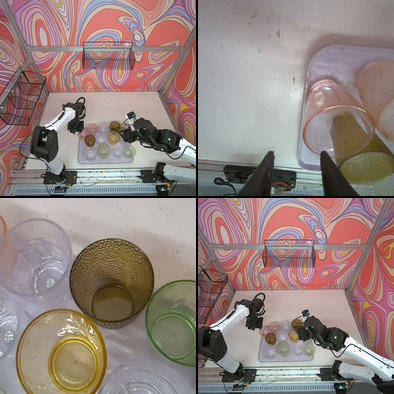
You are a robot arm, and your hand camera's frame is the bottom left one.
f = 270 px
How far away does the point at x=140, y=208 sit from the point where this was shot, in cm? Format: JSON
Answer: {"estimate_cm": 39.0}
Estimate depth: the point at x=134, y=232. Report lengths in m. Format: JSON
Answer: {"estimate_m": 0.380}
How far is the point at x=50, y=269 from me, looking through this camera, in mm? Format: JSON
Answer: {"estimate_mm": 367}
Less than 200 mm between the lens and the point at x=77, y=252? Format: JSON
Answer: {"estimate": false}
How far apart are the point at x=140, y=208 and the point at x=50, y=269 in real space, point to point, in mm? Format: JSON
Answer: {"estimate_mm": 148}
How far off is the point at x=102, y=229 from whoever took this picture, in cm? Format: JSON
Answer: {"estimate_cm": 38.4}
